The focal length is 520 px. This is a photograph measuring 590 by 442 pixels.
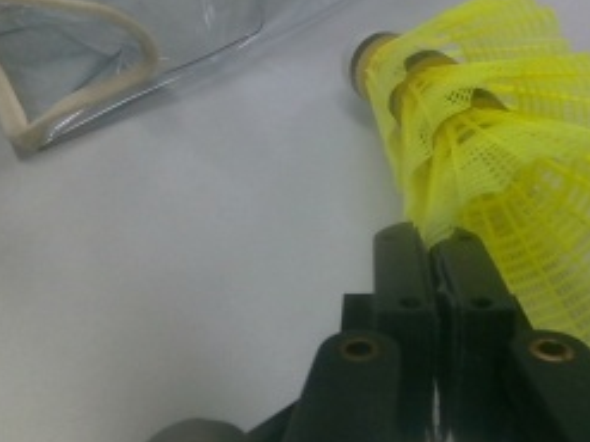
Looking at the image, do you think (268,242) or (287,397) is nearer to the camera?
(287,397)

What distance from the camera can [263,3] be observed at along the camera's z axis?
0.866 feet

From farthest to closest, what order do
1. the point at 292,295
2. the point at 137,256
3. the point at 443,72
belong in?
the point at 137,256
the point at 292,295
the point at 443,72

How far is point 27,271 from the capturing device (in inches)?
7.70

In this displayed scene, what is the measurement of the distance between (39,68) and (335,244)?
0.651ft

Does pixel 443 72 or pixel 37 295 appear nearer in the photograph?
pixel 443 72

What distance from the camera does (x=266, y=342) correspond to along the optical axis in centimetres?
15.0

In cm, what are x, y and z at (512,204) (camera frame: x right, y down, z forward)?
(6.0, -0.5, 13.7)

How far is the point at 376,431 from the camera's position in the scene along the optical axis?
5.3 cm

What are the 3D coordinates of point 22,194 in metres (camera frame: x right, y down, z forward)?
(-0.106, -0.010, 0.224)

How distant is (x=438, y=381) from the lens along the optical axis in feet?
0.26

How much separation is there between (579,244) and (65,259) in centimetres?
16.6

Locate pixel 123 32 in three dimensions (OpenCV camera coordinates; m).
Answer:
(-0.073, -0.081, 0.239)

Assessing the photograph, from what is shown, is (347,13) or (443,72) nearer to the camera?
(443,72)

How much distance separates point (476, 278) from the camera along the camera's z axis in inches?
3.13

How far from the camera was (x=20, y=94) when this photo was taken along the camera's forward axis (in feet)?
0.86

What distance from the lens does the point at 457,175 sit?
10.1 centimetres

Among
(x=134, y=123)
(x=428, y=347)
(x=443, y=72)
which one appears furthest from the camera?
(x=134, y=123)

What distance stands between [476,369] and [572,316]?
2.37 inches

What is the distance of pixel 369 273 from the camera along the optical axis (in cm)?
15.5

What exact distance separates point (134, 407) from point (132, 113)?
0.448 ft

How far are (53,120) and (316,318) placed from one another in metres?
0.15

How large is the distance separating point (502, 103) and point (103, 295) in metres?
0.14
